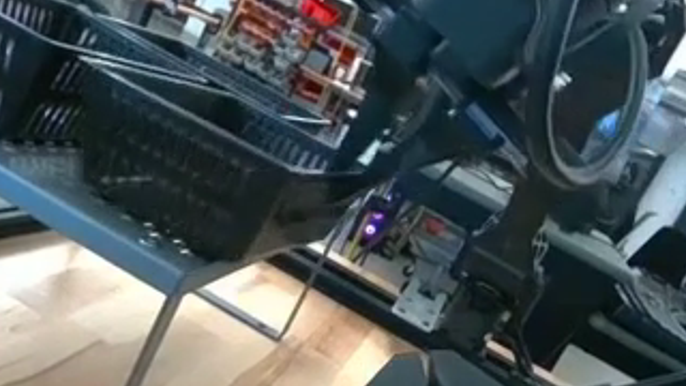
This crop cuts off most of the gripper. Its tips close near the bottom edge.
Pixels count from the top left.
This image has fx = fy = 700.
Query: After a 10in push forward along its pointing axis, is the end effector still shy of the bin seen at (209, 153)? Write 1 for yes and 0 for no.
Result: 0
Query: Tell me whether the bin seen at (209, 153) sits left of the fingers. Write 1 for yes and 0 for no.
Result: 1
